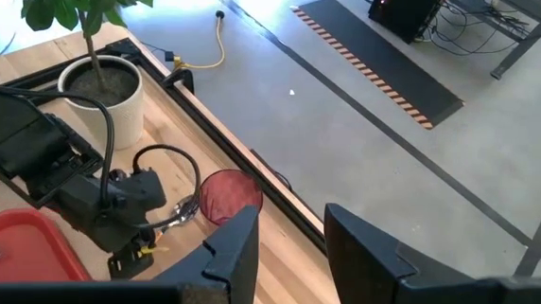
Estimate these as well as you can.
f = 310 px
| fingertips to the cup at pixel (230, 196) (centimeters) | 34.6 |
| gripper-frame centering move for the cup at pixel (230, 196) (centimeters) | left by 6.2, then down by 14.7 |
